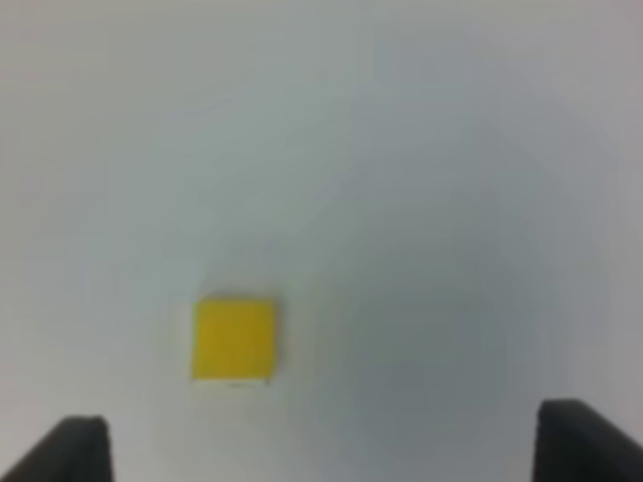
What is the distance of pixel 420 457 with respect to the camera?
1.466 ft

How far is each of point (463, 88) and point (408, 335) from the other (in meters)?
0.154

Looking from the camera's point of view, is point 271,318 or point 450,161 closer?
point 271,318

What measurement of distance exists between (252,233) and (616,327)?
21.2 cm

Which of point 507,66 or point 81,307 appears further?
point 507,66

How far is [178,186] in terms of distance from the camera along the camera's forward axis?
0.462m

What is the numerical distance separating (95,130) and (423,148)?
18.9cm

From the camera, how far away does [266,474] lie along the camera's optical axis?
1.420 feet

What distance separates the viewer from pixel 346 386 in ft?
1.477

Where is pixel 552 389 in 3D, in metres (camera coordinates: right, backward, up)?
(0.127, -0.467, -0.082)

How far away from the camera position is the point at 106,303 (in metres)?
0.440

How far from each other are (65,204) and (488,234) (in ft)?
0.785

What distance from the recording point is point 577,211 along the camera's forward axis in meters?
0.495

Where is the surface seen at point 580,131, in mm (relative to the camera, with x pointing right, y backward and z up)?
(155, -509, 66)

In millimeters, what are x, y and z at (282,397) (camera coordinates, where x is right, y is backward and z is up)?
(-21, -444, -84)

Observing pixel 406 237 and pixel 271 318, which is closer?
pixel 271 318

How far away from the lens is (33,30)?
0.471 meters

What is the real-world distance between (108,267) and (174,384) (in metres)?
0.073

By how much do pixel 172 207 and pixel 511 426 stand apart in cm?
22.1

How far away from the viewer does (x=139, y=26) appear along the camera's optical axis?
0.482 meters

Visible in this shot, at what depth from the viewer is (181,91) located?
0.477 m
